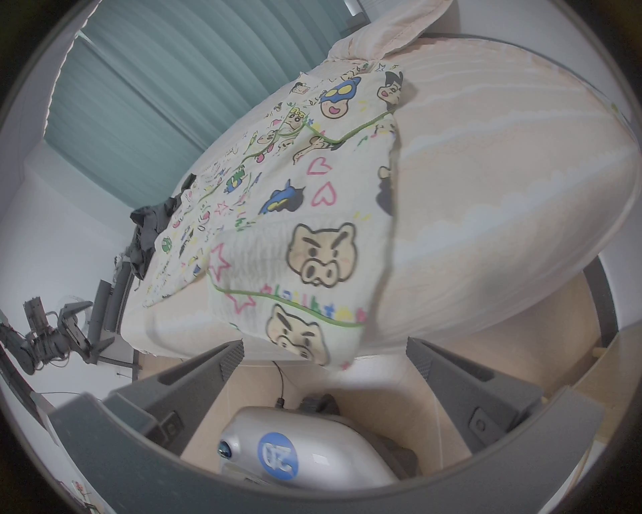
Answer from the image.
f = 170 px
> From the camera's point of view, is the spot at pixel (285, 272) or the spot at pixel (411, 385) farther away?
the spot at pixel (411, 385)
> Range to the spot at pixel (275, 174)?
16.3 cm
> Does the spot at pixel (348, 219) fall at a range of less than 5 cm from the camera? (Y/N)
N
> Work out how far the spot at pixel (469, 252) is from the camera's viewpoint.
7.5 cm
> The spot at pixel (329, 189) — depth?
12.2 cm
